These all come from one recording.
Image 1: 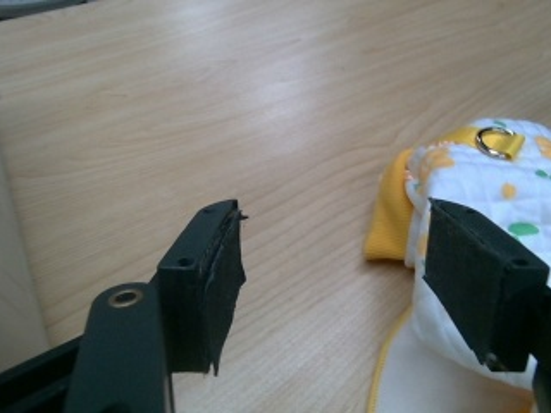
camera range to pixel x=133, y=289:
7.0 centimeters
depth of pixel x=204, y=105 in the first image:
29.0 centimeters
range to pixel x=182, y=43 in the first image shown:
34.8 centimeters
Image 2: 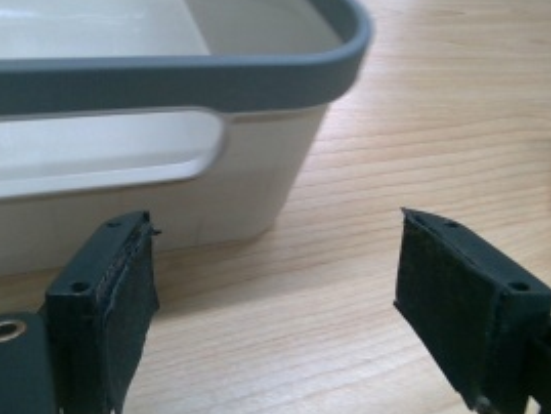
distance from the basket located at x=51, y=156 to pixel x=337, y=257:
13.6 centimeters
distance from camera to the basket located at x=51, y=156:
19.5 centimeters
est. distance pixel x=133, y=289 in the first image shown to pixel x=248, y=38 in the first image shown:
33.4 centimeters
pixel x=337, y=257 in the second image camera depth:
19.3 centimeters
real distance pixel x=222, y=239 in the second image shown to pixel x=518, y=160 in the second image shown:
19.5 centimeters
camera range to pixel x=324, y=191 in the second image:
21.9 centimeters
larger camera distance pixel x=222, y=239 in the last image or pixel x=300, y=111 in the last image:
Pixel x=222, y=239 in the last image
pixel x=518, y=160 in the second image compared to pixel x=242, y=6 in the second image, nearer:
Pixel x=242, y=6 in the second image
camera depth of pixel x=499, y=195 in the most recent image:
24.9 centimeters
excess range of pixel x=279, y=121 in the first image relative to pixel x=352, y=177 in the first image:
3.6 centimeters
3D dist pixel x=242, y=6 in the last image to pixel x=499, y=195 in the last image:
16.7 centimeters
